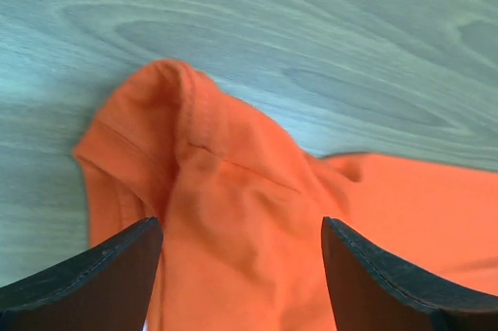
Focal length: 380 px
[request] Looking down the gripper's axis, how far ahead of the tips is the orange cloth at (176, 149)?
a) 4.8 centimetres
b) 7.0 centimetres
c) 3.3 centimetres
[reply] a
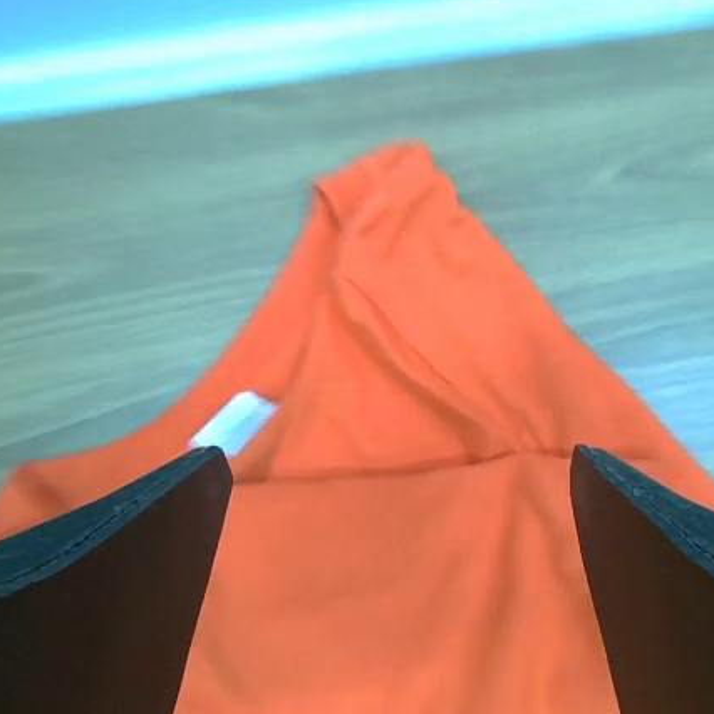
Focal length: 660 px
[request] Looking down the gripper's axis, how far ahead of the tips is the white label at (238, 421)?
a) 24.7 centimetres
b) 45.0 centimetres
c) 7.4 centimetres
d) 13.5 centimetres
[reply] c
